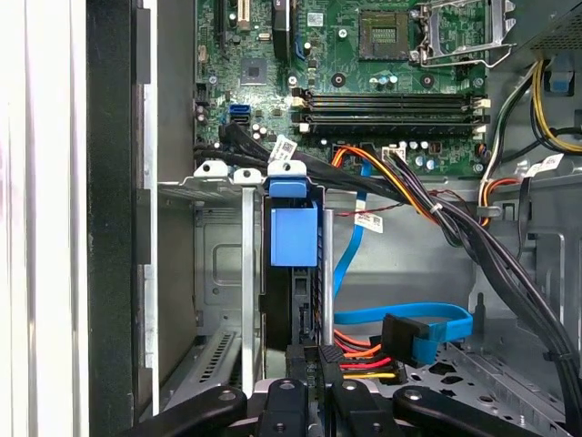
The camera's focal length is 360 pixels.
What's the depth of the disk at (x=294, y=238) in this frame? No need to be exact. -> 16cm
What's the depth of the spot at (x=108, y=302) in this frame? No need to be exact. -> 15cm
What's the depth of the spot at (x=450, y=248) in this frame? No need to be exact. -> 32cm
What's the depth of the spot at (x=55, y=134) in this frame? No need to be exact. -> 32cm
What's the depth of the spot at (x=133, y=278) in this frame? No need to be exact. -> 15cm
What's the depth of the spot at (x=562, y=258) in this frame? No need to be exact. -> 22cm
